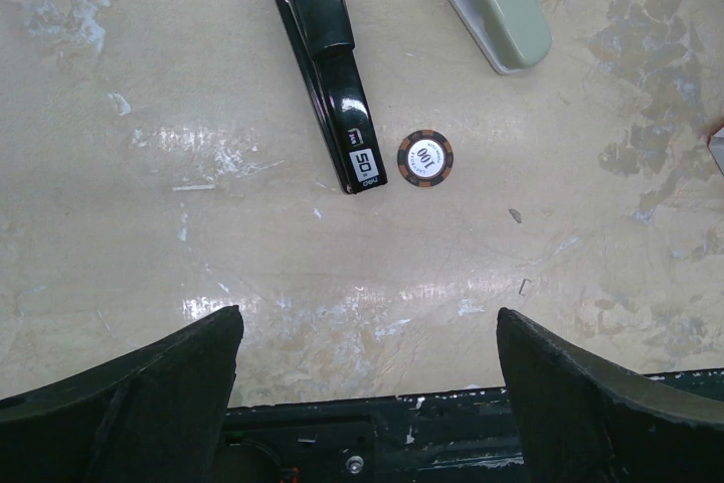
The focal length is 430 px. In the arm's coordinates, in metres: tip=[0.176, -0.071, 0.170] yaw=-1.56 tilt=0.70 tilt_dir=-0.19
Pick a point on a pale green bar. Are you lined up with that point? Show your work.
Pale green bar: at (504, 31)
Where the gripper would land if lowered straight down: (340, 244)
Error right in the image ≈ 0.097 m
Error up in the image ≈ 0.135 m
Image right, in the arm's axes = (cos(yaw), sin(yaw)) = (cos(-1.56), sin(-1.56)) = (0.011, -1.000)
Image up, in the arm's axes = (-sin(yaw), cos(yaw)) = (1.000, 0.011)
Move = error right · image right + error up · image up = 0.097 · (0.011, -1.000) + 0.135 · (1.000, 0.011) = (0.136, -0.096) m
Target = tip + move = (0.176, -0.071) + (0.136, -0.096) = (0.312, -0.167) m
Distance to move = √(0.136² + (-0.096)²) = 0.166 m
Lined up (within 0.02 m)? 0.166 ≥ 0.02, so no
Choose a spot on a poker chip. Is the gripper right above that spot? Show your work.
Poker chip: at (425, 158)
Where the gripper would land if lowered straight down: (340, 244)
Error right in the image ≈ 0.060 m
Error up in the image ≈ 0.060 m
Image right, in the arm's axes = (cos(yaw), sin(yaw)) = (cos(-1.56), sin(-1.56)) = (0.011, -1.000)
Image up, in the arm's axes = (-sin(yaw), cos(yaw)) = (1.000, 0.011)
Move = error right · image right + error up · image up = 0.060 · (0.011, -1.000) + 0.060 · (1.000, 0.011) = (0.061, -0.059) m
Target = tip + move = (0.176, -0.071) + (0.061, -0.059) = (0.237, -0.130) m
Distance to move = √(0.061² + (-0.059)²) = 0.085 m
Lined up (within 0.02 m)? 0.085 ≥ 0.02, so no
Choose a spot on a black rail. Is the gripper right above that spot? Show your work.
Black rail: at (382, 444)
Where the gripper would land if lowered straight down: (340, 244)
Error right in the image ≈ 0.031 m
Error up in the image ≈ -0.160 m
Image right, in the arm's axes = (cos(yaw), sin(yaw)) = (cos(-1.56), sin(-1.56)) = (0.011, -1.000)
Image up, in the arm's axes = (-sin(yaw), cos(yaw)) = (1.000, 0.011)
Move = error right · image right + error up · image up = 0.031 · (0.011, -1.000) + (-0.160) · (1.000, 0.011) = (-0.160, -0.033) m
Target = tip + move = (0.176, -0.071) + (-0.160, -0.033) = (0.016, -0.104) m
Distance to move = √((-0.160)² + (-0.033)²) = 0.163 m
Lined up (within 0.02 m)? 0.163 ≥ 0.02, so no
